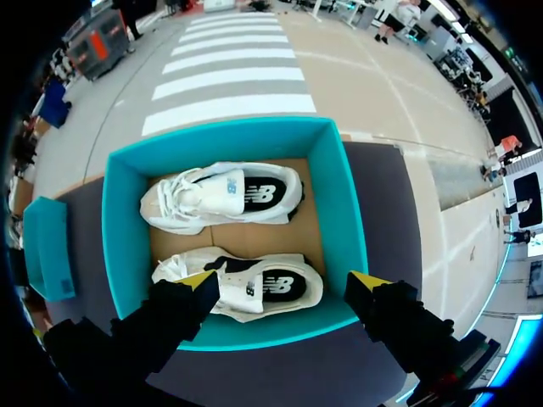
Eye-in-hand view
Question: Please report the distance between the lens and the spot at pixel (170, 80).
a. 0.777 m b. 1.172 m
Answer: b.

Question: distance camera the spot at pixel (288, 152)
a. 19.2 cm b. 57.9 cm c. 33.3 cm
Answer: c.

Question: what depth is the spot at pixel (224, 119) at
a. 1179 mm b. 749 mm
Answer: a.

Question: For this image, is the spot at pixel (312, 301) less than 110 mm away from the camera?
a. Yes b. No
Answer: b.

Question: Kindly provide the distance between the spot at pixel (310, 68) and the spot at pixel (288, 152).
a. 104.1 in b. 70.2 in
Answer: b.

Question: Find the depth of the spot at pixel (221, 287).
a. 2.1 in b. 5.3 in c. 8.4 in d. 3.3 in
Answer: c.

